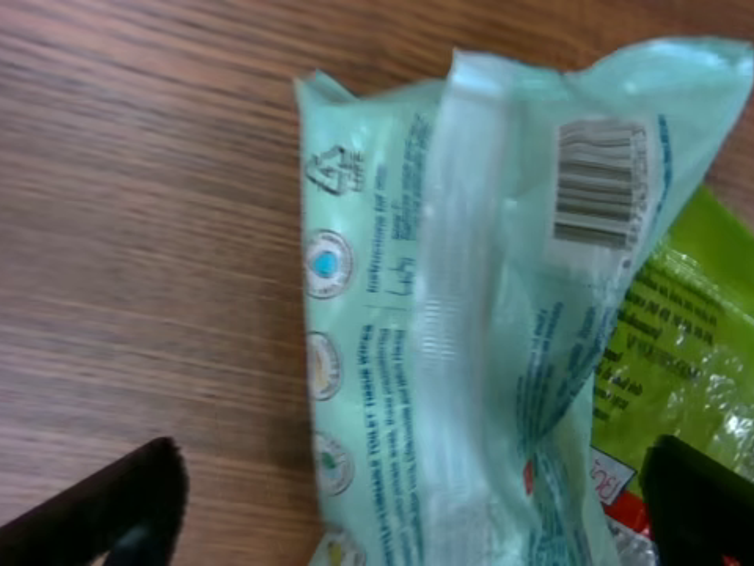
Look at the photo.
- range to the green packet at (x=753, y=367): 12.9 cm
- L/R of the green packet at (x=753, y=367) w.r.t. gripper: right
